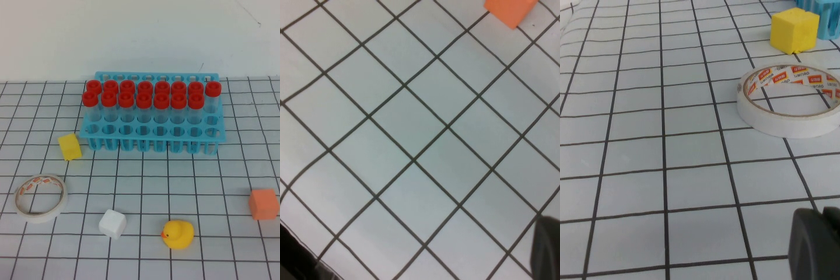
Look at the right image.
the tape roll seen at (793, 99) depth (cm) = 37
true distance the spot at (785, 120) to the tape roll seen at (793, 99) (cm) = 7
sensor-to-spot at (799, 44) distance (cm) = 44
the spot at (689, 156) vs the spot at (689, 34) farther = spot at (689, 34)
